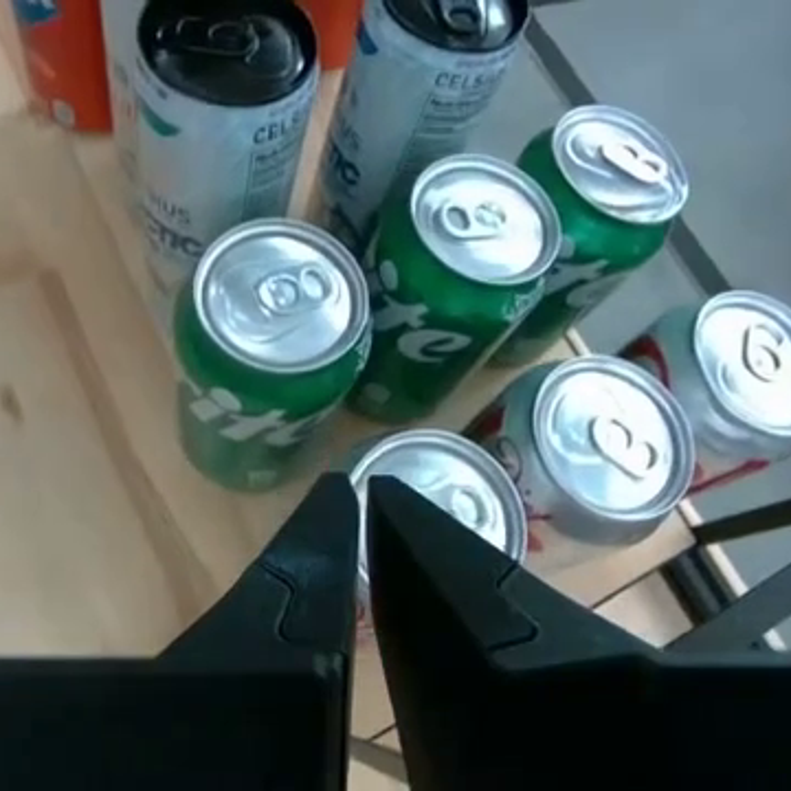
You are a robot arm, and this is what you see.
Horizontal direction for moving the silver-white can at (734, 352) to the green Sprite can at (271, 306)? (left/right) Left.
Would the green Sprite can at (271, 306) be narrow enough to fit between fingers spread 100 mm apart? Yes.
